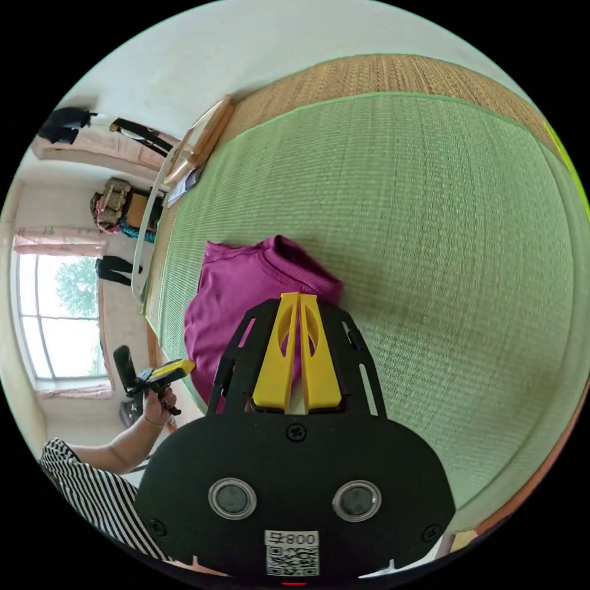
How far is the surface at (381, 289) from where the picture was taken? Report lengths in cm. Tell me briefly. Answer: The camera is 16.8 cm from the surface at (381, 289).
Compute the depth of the surface at (425, 260) in camera coordinates. Report lengths in cm. Tell me briefly. Answer: 14.3 cm from the camera.
Please give distance of the surface at (381, 289) from the surface at (394, 169). Report lengths in cm. Tell me briefly. Answer: Just about 15.5 cm.
